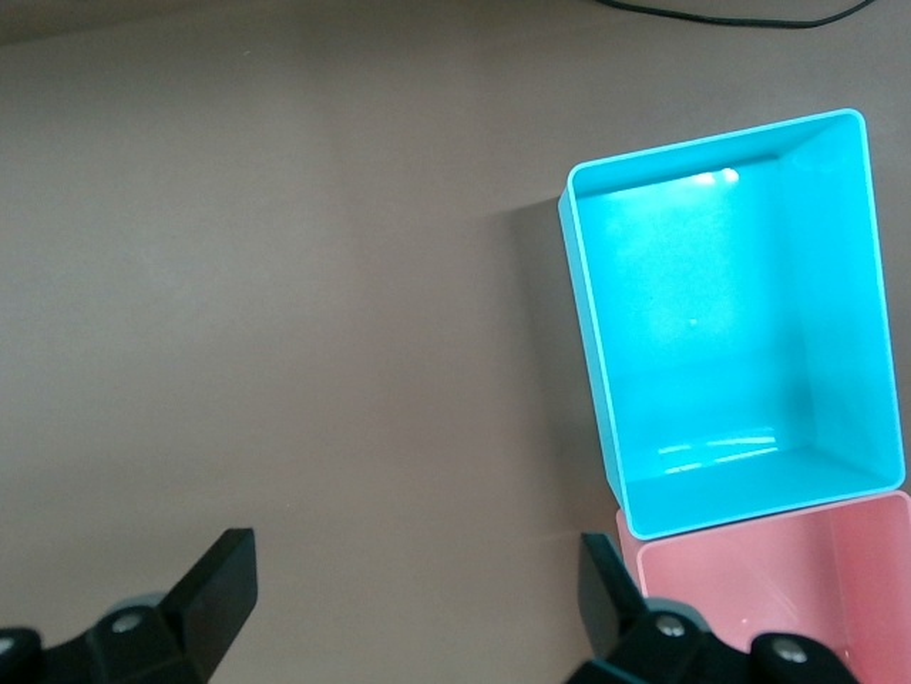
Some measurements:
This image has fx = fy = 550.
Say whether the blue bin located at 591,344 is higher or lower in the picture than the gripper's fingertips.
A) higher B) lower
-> A)
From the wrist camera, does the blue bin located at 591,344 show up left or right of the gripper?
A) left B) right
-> B)
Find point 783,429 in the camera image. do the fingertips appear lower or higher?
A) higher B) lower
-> B)
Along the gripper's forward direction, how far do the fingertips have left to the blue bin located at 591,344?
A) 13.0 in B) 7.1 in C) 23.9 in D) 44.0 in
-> A)
